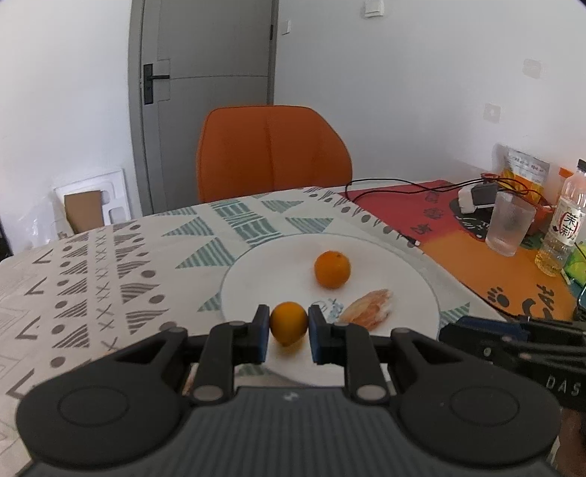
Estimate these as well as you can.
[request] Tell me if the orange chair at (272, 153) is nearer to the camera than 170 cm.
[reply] yes
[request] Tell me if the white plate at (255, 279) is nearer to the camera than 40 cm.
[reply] yes
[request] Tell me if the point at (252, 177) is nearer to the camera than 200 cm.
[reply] yes
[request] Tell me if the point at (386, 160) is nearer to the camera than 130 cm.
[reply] yes
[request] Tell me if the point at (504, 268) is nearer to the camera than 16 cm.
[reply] no
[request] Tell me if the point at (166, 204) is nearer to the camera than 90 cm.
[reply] no
